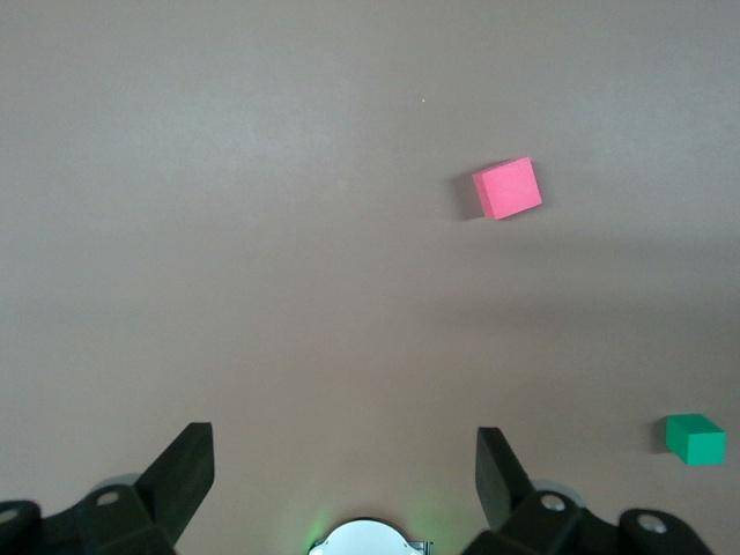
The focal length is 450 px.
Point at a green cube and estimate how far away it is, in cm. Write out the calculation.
Position in the image: (695, 438)
Edges: (696, 414), (696, 465)
Apparent size = 465 - 414 = 51 px
Actual size ≈ 7.1 cm
Depth = focal length · actual size / apparent size = 450 · 7.1 / 51 = 62.6 cm
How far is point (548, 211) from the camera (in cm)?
59.9
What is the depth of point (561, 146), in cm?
58.0
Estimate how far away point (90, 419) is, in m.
0.695
